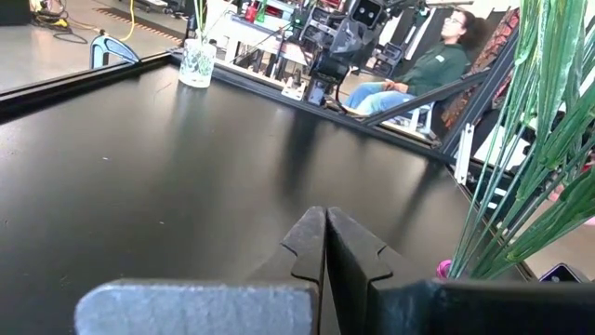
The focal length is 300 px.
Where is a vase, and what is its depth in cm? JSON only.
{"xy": [197, 65], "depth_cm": 62.6}
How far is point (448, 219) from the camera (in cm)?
50.1
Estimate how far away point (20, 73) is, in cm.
218.6
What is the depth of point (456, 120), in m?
0.734
